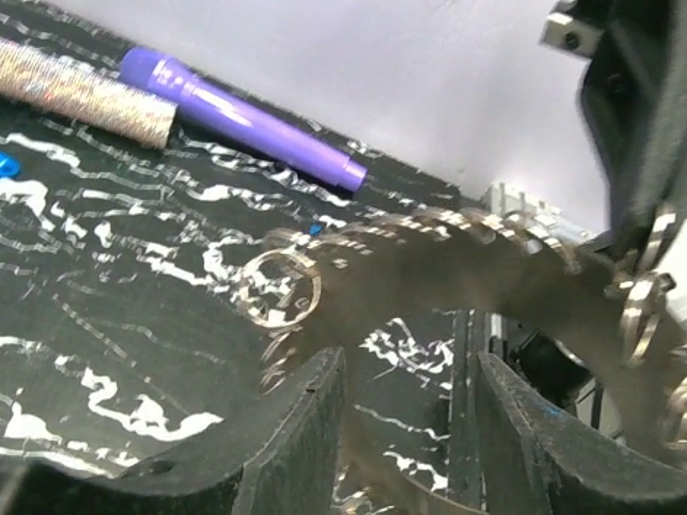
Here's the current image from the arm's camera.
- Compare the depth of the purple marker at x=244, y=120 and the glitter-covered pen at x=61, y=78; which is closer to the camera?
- The glitter-covered pen
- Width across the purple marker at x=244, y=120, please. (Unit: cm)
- 3.7 cm
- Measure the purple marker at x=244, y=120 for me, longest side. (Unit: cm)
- 23.4 cm
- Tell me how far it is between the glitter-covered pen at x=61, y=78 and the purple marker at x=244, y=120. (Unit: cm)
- 14.6 cm
